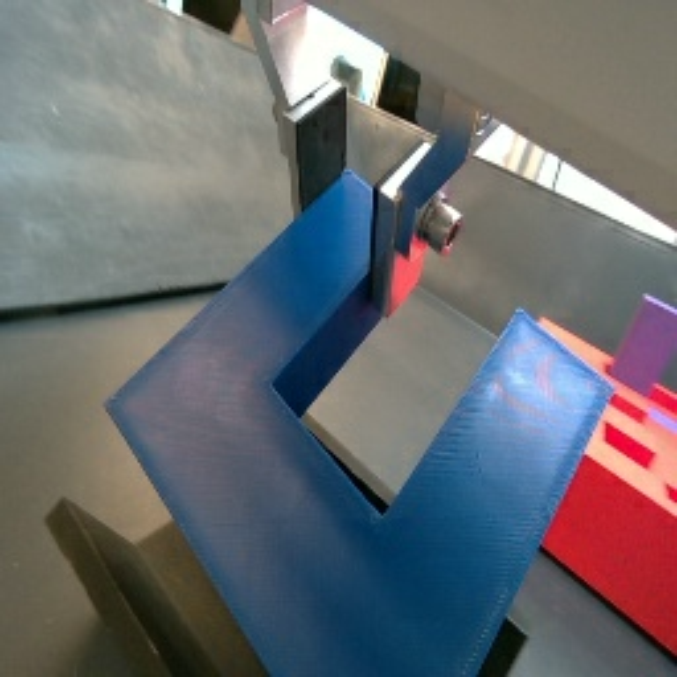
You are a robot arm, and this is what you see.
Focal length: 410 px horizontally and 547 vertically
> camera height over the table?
The camera is 13.7 centimetres above the table.
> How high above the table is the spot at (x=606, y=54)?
Measured up from the table, the spot at (x=606, y=54) is at 15.7 centimetres.
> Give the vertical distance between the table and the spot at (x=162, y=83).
Measured up from the table, the spot at (x=162, y=83) is at 10.2 centimetres.
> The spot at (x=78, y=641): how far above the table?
The spot at (x=78, y=641) is 0.0 centimetres above the table.
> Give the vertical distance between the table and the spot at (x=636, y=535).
Relative to the table, the height of the spot at (x=636, y=535) is 3.6 centimetres.
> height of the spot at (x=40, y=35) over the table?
The spot at (x=40, y=35) is 10.6 centimetres above the table.
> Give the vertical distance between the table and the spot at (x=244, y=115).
Relative to the table, the height of the spot at (x=244, y=115) is 9.8 centimetres.
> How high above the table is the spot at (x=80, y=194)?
Measured up from the table, the spot at (x=80, y=194) is at 4.5 centimetres.
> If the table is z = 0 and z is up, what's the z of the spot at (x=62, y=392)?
Relative to the table, the height of the spot at (x=62, y=392) is 0.0 centimetres.
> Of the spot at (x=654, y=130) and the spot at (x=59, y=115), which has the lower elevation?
The one that's lower is the spot at (x=59, y=115).
